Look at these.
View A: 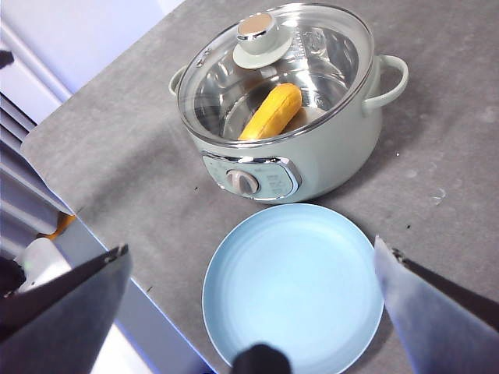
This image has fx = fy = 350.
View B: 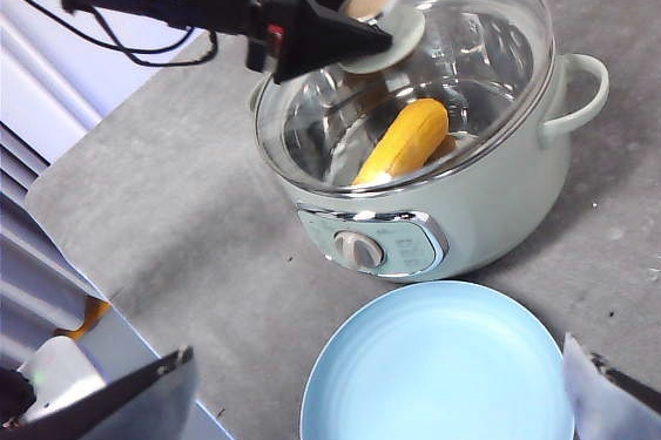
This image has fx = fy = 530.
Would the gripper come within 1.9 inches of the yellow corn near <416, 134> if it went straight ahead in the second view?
Yes.
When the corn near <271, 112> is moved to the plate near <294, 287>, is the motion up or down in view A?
down
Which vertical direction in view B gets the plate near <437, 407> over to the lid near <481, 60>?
up
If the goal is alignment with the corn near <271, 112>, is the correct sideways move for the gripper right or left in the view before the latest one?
right
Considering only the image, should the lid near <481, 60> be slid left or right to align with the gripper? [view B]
left
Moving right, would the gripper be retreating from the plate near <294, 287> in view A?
No.
